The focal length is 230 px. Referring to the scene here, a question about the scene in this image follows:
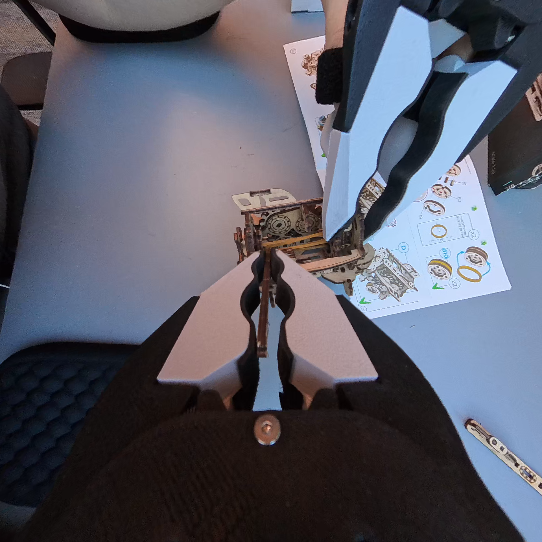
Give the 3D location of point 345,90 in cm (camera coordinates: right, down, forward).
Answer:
(3.2, -7.7, 9.7)

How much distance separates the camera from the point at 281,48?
25.1 centimetres

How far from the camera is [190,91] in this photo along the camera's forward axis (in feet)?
0.817

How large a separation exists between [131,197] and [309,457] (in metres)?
0.268

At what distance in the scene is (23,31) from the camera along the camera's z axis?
1.163 meters

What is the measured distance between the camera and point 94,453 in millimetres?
50

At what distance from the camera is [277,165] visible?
0.233 meters

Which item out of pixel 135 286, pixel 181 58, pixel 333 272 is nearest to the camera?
pixel 333 272

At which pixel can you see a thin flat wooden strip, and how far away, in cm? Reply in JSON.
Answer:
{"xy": [263, 308], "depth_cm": 11.7}

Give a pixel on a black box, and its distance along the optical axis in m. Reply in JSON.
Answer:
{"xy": [516, 152], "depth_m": 0.193}

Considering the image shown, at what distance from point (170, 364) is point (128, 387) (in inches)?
0.44

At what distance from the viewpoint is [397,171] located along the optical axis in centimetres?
13.2

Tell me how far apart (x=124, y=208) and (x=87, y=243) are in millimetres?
51

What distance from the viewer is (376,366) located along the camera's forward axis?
0.068 metres

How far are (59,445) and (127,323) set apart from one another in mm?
104

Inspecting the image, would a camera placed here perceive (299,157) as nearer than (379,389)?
No

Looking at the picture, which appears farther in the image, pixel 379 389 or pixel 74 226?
pixel 74 226

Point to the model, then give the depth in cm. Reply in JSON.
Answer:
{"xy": [281, 225], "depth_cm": 16.7}

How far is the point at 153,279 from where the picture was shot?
0.222 m

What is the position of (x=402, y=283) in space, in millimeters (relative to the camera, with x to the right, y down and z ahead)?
(121, 11, 210)

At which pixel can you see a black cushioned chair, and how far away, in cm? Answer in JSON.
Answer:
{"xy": [44, 410], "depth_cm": 19.1}
